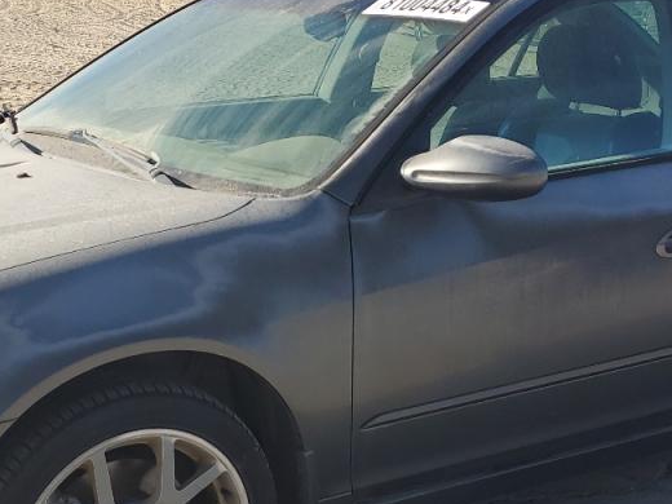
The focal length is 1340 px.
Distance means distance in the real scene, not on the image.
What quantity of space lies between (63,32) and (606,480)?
1667 cm

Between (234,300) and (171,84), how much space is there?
110cm

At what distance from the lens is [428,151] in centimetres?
323

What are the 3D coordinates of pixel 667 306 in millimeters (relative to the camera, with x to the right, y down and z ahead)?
(905, 153, 3699)

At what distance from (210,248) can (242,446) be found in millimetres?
441

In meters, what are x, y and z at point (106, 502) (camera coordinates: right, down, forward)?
(-0.48, 0.52, 2.74)

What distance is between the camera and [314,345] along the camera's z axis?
3021mm

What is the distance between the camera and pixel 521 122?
11.4 ft

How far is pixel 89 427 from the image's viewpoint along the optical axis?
267 cm

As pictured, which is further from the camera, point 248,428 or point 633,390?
point 633,390

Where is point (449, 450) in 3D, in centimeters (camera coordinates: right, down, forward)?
(28, 50, 334)

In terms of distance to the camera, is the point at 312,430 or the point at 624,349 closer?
the point at 312,430

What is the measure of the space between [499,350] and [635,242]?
522mm

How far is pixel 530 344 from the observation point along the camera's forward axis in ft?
11.2

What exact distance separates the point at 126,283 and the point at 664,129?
1.71 metres

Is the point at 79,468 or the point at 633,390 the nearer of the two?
the point at 79,468

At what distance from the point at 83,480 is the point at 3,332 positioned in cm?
38

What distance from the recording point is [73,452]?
8.71 feet

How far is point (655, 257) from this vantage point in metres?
3.64

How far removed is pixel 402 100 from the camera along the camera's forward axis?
3299mm

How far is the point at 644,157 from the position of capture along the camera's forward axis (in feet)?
12.2
